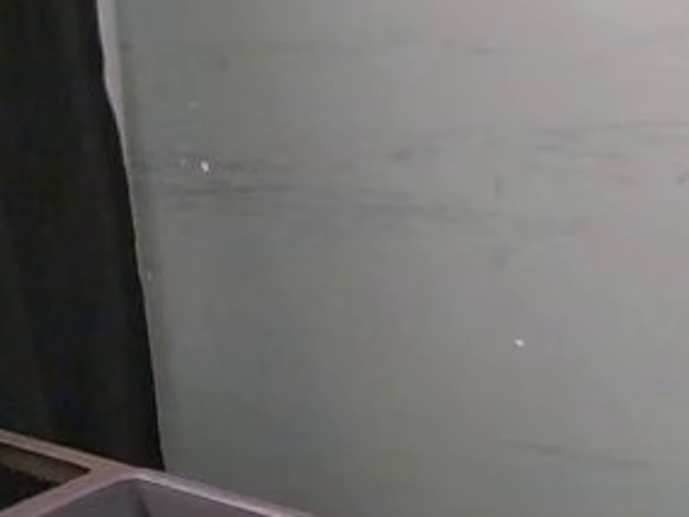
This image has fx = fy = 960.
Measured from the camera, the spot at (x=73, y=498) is 24.0 cm away.
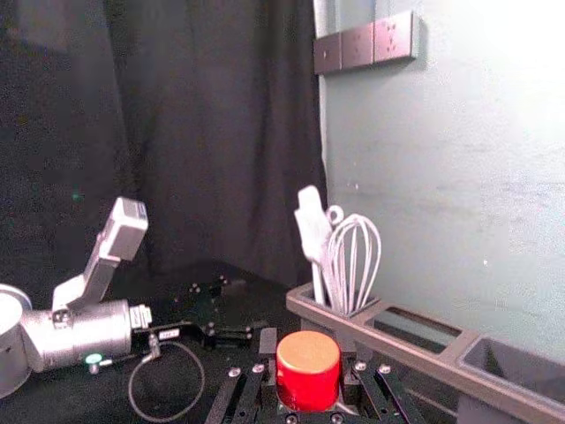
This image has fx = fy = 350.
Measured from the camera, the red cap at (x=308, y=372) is 13.0 cm away.
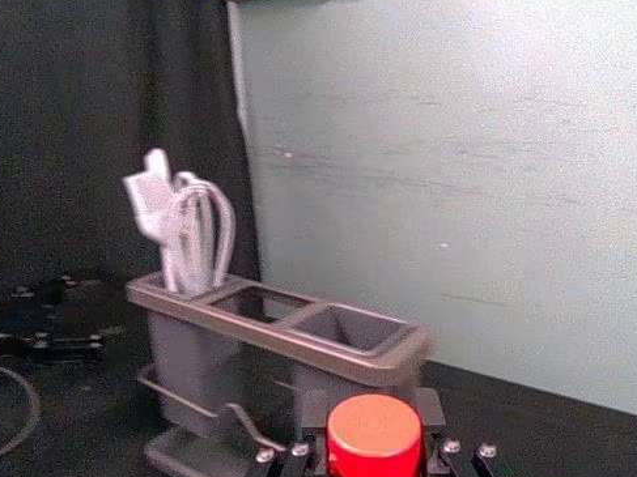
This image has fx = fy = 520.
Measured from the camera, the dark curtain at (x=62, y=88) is 84.4 cm away.
